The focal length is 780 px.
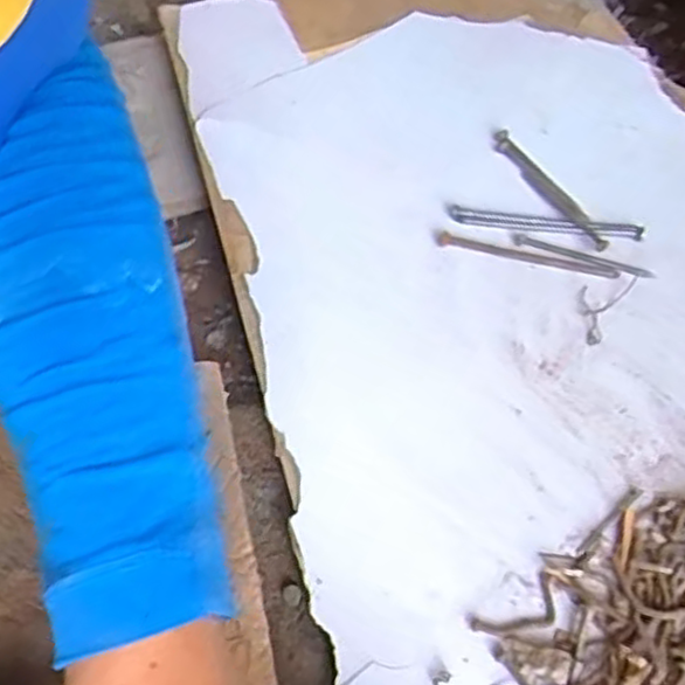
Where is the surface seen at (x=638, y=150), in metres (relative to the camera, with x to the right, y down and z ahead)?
(0.181, -0.117, 0.477)

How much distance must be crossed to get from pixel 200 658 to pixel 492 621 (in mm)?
142

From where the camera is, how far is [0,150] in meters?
0.244

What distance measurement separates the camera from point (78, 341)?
23.5cm

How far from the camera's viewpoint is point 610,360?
0.391 metres

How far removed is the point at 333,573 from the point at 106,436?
140mm

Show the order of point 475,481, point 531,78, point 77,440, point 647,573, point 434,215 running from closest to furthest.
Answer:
1. point 77,440
2. point 647,573
3. point 475,481
4. point 434,215
5. point 531,78

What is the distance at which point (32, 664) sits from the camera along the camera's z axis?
1.093ft

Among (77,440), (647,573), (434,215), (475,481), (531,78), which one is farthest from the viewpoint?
(531,78)

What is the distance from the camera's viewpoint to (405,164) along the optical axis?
47.2 centimetres

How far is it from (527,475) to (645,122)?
26.4cm

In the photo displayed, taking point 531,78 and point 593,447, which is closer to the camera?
point 593,447

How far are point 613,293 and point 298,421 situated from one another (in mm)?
180

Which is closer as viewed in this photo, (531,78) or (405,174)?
(405,174)

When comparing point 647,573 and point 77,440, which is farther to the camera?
point 647,573

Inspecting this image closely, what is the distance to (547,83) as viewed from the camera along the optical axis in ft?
1.684

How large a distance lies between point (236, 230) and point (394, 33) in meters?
0.202

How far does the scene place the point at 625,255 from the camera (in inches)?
16.93

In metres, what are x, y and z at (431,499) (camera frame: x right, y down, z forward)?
(0.040, 0.071, 0.352)

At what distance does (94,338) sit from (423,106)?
0.334 metres

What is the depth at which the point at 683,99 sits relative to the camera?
50.2 centimetres

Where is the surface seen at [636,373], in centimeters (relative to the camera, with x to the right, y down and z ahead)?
(14.5, 1.5, 38.5)

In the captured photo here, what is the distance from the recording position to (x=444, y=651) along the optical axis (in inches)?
12.33
